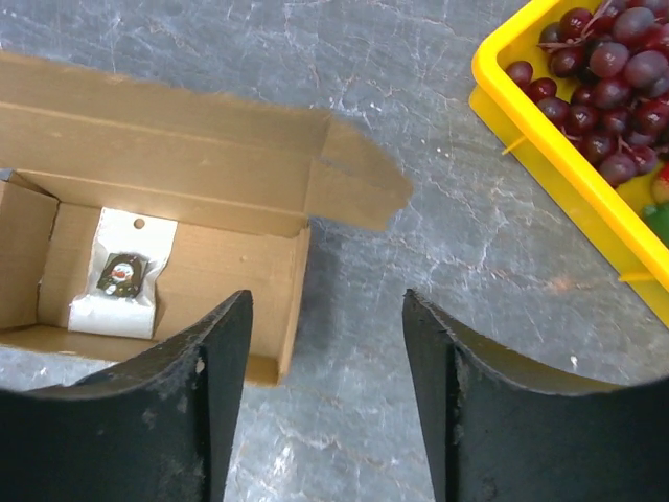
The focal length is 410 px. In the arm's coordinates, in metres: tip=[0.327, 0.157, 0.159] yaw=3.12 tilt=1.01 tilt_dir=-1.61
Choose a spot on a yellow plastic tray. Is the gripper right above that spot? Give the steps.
Yellow plastic tray: pixel (540, 119)
Spot straight below the gripper: (324, 303)
Offset right in the picture ≈ 0.134 m
Offset up in the picture ≈ 0.109 m
Picture right, in the arm's axes = (cos(yaw), sin(yaw)) = (cos(3.12), sin(3.12)) = (-1.000, 0.022)
Picture up, in the arm's axes = (-sin(yaw), cos(yaw)) = (-0.022, -1.000)
Move = offset right × picture right + offset up × picture up = 0.134 × (-1.000, 0.022) + 0.109 × (-0.022, -1.000) = (-0.136, -0.106) m
Goal = tip + move = (0.327, 0.157) + (-0.136, -0.106) = (0.191, 0.051) m
Length of the move = √((-0.136)² + (-0.106)²) = 0.172 m
Lined up (within 0.02 m)? 0.172 ≥ 0.02, so no
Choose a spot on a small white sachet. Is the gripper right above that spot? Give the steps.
Small white sachet: pixel (120, 274)
Spot straight below the gripper: (324, 303)
Offset right in the picture ≈ -0.139 m
Offset up in the picture ≈ 0.021 m
Picture right, in the arm's axes = (cos(yaw), sin(yaw)) = (cos(3.12), sin(3.12)) = (-1.000, 0.022)
Picture up, in the arm's axes = (-sin(yaw), cos(yaw)) = (-0.022, -1.000)
Move = offset right × picture right + offset up × picture up = -0.139 × (-1.000, 0.022) + 0.021 × (-0.022, -1.000) = (0.139, -0.024) m
Goal = tip + move = (0.327, 0.157) + (0.139, -0.024) = (0.466, 0.133) m
Length of the move = √(0.139² + (-0.024)²) = 0.141 m
Lined up (within 0.02 m)? 0.141 ≥ 0.02, so no
